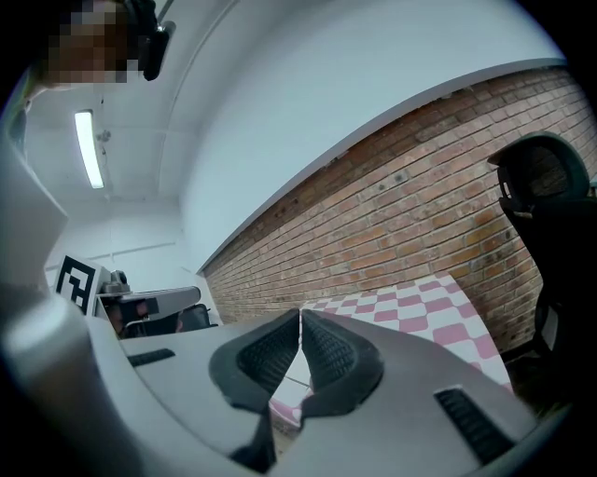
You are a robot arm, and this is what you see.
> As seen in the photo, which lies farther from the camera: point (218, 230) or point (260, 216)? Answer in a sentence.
When point (218, 230) and point (260, 216) are compared by camera distance, the farther is point (218, 230).
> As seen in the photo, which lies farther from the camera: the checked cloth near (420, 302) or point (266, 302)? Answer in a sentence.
When the checked cloth near (420, 302) and point (266, 302) are compared by camera distance, the farther is point (266, 302).
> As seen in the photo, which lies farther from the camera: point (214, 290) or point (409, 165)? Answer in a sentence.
When point (214, 290) and point (409, 165) are compared by camera distance, the farther is point (214, 290).
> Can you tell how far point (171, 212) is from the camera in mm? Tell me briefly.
The camera is separated from point (171, 212) by 2223 millimetres.
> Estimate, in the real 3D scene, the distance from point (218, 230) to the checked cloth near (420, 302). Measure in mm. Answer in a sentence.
distance from point (218, 230) to the checked cloth near (420, 302) is roughly 1484 millimetres
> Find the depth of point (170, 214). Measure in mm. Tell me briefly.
Point (170, 214) has a depth from the camera of 2205 millimetres.
